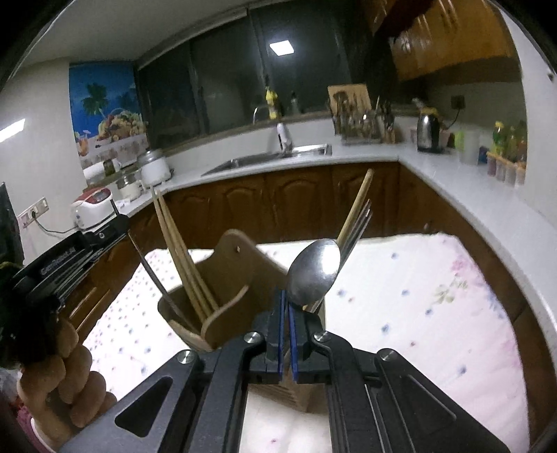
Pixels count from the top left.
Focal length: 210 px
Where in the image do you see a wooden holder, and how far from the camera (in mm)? (240, 275), 189 millimeters
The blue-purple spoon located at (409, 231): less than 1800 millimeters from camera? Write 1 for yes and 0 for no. This image doesn't seem to have a blue-purple spoon in it.
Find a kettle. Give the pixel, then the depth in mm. (429, 134), 832 millimeters
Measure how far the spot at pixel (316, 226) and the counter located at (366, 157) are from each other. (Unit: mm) about 483 millimeters
